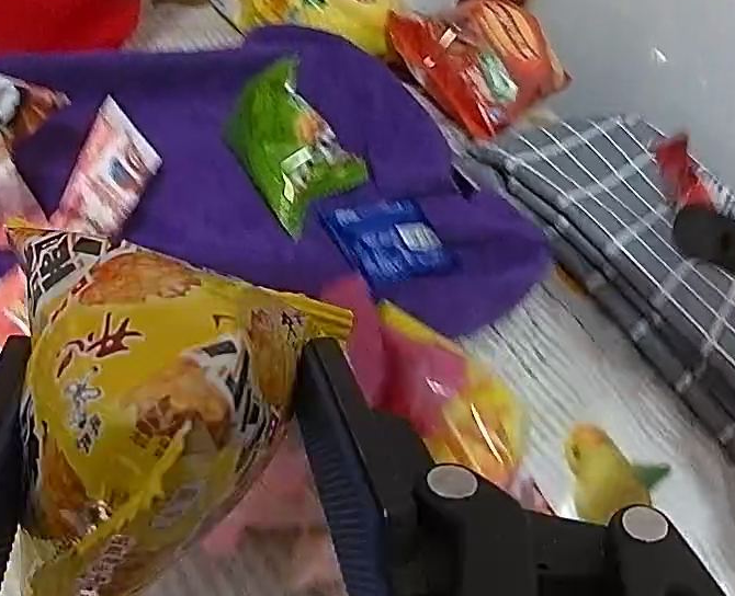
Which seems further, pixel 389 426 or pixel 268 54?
pixel 268 54

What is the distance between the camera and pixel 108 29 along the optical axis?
364 millimetres

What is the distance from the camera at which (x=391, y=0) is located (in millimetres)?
535

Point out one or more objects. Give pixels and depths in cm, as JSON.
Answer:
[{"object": "blue packet", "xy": [386, 244], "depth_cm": 33.6}, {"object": "yellow snack bag", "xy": [156, 409], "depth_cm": 7.5}, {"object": "green packet", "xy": [293, 146], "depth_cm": 33.0}, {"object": "purple towel", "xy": [183, 124], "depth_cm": 36.0}, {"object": "pink bag", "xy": [447, 387], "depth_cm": 21.0}, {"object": "pink stick packet", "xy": [112, 173], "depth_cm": 26.3}]

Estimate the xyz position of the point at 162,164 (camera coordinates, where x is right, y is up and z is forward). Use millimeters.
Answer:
(-105, 68, 330)

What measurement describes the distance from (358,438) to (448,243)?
0.913 feet

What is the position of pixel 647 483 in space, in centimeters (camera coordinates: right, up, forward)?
(14.9, -9.8, 32.0)

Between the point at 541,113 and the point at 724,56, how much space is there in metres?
0.224

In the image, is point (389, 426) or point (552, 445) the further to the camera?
point (552, 445)

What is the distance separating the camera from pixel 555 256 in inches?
16.44

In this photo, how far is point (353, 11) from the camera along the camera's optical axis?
0.493m

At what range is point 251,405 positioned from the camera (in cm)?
8.9

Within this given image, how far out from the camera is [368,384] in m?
0.204

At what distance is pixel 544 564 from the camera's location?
7.9 centimetres

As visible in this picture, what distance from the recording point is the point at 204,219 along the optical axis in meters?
0.316

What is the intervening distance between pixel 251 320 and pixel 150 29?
0.423 metres

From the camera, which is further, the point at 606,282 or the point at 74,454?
the point at 606,282

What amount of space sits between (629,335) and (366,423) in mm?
339
